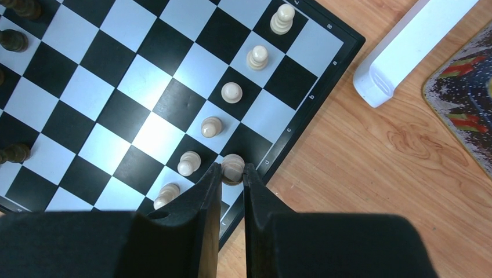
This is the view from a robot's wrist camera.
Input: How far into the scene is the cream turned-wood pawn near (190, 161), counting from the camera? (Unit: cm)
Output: It's roughly 18.7 cm from the lens.
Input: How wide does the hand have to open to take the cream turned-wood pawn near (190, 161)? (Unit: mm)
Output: About 15 mm.
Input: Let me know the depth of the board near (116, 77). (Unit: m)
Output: Looks like 0.191 m.
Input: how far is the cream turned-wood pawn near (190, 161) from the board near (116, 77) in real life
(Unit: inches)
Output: My estimate is 3.4 in.
